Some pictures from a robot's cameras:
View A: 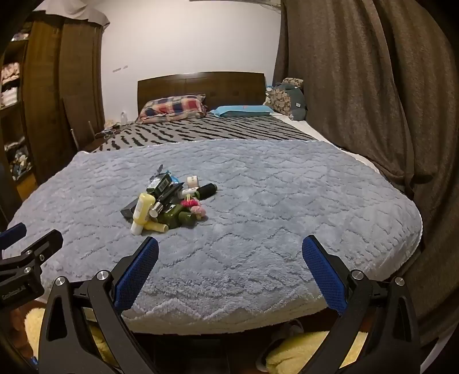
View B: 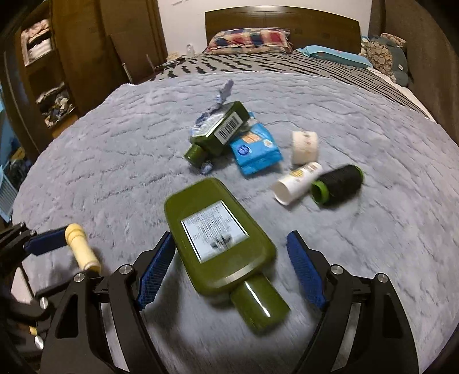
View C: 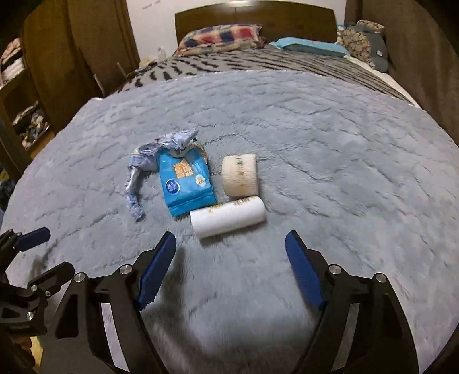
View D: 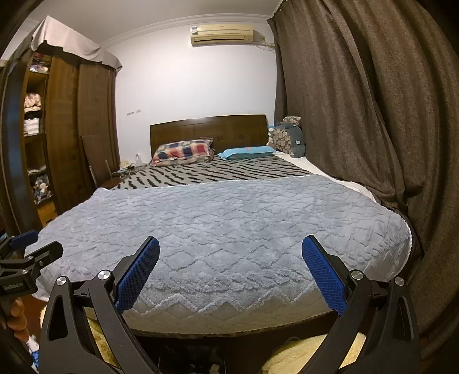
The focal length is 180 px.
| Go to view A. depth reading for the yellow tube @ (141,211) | 28.9 cm |
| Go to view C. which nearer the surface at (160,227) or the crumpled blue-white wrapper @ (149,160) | the surface at (160,227) |
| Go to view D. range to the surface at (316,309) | 31.4 cm |
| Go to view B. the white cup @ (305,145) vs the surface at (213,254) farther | the white cup @ (305,145) |
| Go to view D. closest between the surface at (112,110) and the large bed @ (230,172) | the large bed @ (230,172) |
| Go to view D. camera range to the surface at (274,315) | 31.1 cm |
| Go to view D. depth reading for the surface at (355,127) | 84.5 cm |
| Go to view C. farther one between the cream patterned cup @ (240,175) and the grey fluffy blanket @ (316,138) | the grey fluffy blanket |
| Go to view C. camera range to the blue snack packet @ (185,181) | 14.2 cm |
